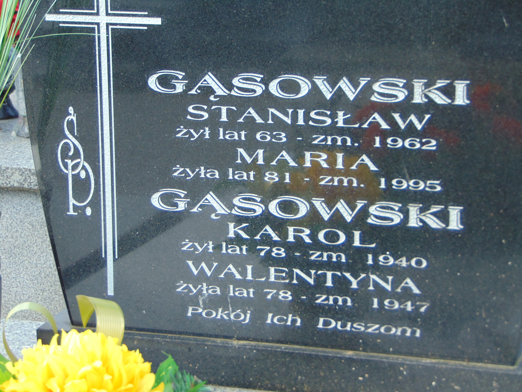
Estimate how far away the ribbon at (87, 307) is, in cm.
210.0
